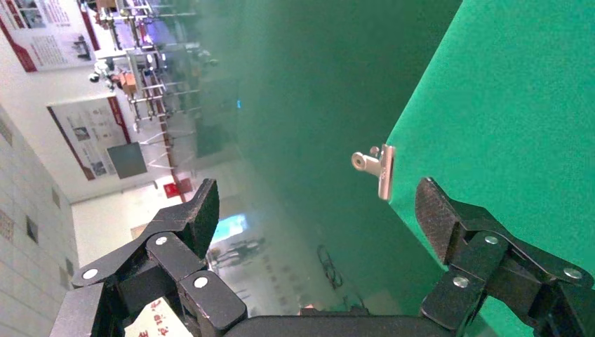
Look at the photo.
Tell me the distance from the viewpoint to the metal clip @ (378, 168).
40.0 cm

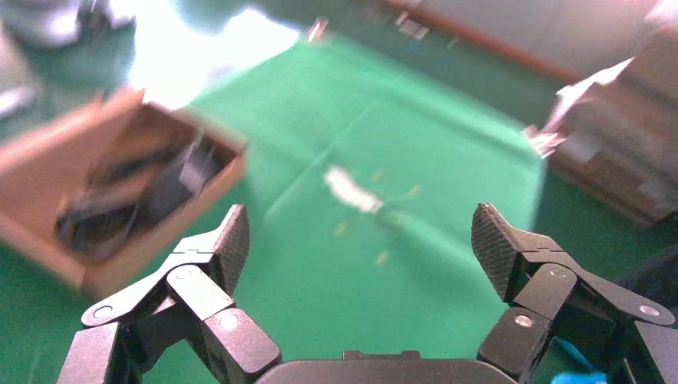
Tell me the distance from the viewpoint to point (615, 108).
149.1 cm

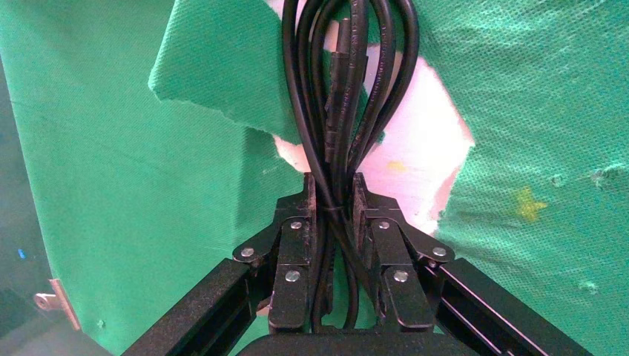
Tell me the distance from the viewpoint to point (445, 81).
15.4 cm

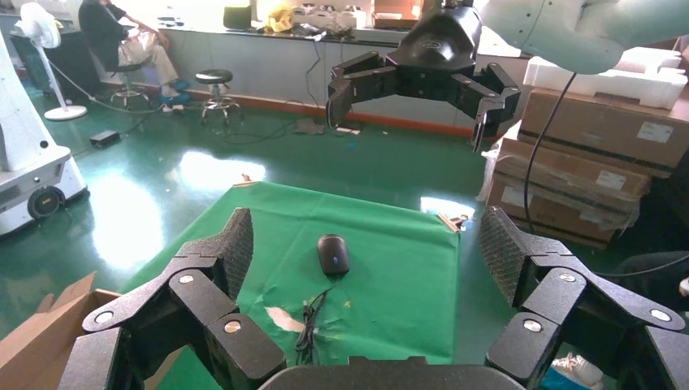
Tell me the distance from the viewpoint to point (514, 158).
175.5 cm

